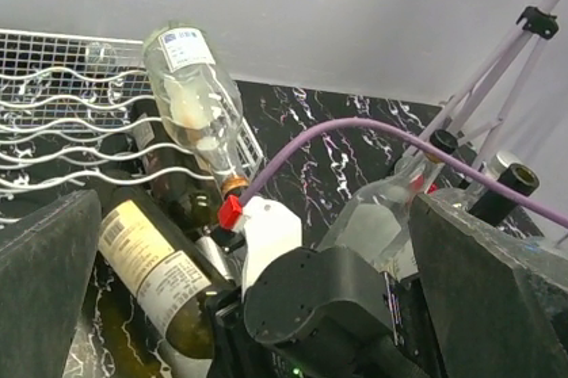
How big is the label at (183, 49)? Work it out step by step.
Real size ≈ 4.9 cm
Opposite edges: (166, 56), (205, 42)
Size in pixels = sqrt((205 - 166)^2 + (56 - 42)^2) = 41 px
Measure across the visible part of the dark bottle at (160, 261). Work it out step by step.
Real size ≈ 6.9 cm
Opposite edges: (129, 290), (186, 237)
Size in pixels = sqrt((186 - 129)^2 + (290 - 237)^2) = 78 px
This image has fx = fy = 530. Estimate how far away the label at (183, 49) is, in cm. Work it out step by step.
Distance = focal length * real size / size in pixels = 530 * 4.9 / 41 = 63.3 cm
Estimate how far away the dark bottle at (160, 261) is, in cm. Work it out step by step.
Distance = focal length * real size / size in pixels = 530 * 6.9 / 78 = 46.9 cm
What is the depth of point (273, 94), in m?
0.963
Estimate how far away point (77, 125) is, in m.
0.719
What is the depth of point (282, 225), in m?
0.395
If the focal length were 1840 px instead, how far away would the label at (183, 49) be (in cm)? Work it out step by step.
Distance = focal length * real size / size in pixels = 1840 * 4.9 / 41 = 219.9 cm
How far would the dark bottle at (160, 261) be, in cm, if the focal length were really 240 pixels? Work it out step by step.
Distance = focal length * real size / size in pixels = 240 * 6.9 / 78 = 21.2 cm
